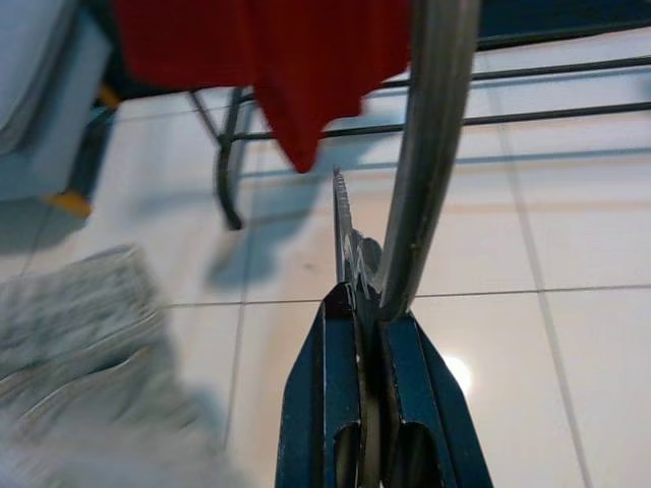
What depth would a depth sensor at the camera report for the spot at column 405, row 466?
Options: 1.7in | 2.7in | 4.3in
Answer: 2.7in
What depth would a depth sensor at the camera report for the spot at column 84, row 75?
Options: 35.8in | 64.8in
Answer: 35.8in
What depth would a depth sensor at the camera report for the spot at column 478, row 295?
Options: 46.7in | 82.7in | 14.9in | 26.4in
Answer: 26.4in
What depth would a depth sensor at the camera report for the spot at column 89, row 48?
Options: 127.1in | 84.0in | 55.5in | 36.7in
Answer: 36.7in
What depth would a depth sensor at the camera report for the spot at column 358, row 425?
Options: 9.9in | 2.6in | 19.5in | 5.0in
Answer: 2.6in
What depth would a depth sensor at the camera report for the spot at column 393, row 357?
Options: 6.2in | 1.3in | 2.8in | 0.6in
Answer: 2.8in
I'd like the distance from the camera to the spot at column 237, row 329.
Options: 49.3in | 29.2in
Answer: 29.2in
How far is the spot at column 84, row 75 away from the spot at column 358, row 425?
Options: 25.6in | 115.0in | 69.7in | 42.2in
Answer: 42.2in
